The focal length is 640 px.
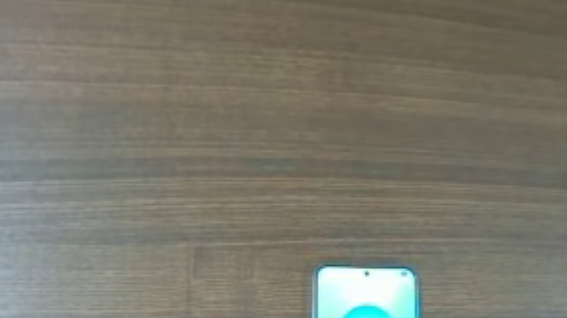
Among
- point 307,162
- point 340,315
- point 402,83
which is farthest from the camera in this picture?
point 402,83

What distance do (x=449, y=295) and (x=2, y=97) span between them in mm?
322

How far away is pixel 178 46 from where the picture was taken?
46.4 centimetres

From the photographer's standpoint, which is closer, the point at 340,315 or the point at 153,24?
the point at 340,315

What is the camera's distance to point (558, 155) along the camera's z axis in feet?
1.57

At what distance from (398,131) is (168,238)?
178 mm

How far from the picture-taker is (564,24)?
0.52 meters

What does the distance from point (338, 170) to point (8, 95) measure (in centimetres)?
22.0

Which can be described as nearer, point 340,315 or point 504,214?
point 340,315

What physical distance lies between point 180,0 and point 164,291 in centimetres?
20.7

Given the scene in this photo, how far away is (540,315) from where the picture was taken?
0.44 m

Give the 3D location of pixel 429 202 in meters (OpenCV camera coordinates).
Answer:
(0.106, 0.031, 0.452)

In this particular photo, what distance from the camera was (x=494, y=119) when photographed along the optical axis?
18.97 inches

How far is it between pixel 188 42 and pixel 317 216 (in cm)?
15.3

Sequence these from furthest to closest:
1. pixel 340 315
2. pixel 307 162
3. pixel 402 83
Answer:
pixel 402 83
pixel 307 162
pixel 340 315

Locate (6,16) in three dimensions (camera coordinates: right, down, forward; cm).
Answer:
(-18.2, -9.4, 45.4)

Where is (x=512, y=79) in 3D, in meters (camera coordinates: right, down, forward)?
(0.184, -0.063, 0.496)

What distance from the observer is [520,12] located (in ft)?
1.70

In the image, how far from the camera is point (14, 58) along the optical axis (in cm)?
44.5

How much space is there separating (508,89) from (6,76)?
36.0 cm

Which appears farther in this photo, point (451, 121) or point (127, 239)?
point (451, 121)

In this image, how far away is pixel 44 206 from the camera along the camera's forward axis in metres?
0.42

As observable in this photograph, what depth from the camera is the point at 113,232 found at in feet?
1.36
